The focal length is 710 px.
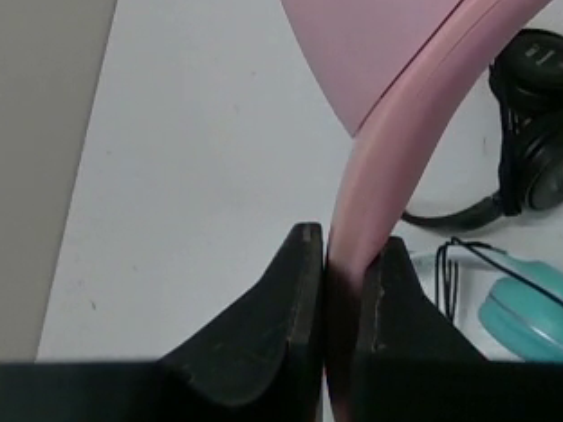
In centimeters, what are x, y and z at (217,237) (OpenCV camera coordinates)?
(-5.0, 2.0, 58.4)

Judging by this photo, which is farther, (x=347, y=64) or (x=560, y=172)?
(x=560, y=172)

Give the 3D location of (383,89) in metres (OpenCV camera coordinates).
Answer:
(0.017, -0.021, 0.119)

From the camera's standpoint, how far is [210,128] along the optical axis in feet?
2.012

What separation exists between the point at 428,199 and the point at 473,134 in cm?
5.8

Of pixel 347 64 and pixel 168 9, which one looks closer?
pixel 347 64

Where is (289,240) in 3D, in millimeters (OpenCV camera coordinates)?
(2, 5, 133)

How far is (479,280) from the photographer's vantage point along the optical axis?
467 mm

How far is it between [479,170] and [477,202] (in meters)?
0.054

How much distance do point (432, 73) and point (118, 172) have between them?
0.558 metres

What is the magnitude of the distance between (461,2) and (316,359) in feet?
0.199

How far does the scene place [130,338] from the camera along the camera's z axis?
1.959 ft

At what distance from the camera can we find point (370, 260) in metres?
0.119

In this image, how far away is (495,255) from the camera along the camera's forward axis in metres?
0.429

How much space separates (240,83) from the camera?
61.2 cm

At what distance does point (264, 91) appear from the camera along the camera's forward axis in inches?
23.56

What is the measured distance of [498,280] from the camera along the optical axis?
42.2 cm

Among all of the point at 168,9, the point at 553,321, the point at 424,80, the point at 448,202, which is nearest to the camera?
the point at 424,80

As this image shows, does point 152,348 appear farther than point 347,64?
Yes

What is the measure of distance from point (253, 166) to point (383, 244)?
46.3 cm

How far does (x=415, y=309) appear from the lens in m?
0.096

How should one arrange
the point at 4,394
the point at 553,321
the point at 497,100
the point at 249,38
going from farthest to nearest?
the point at 249,38 > the point at 497,100 > the point at 553,321 > the point at 4,394

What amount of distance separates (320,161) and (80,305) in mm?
239
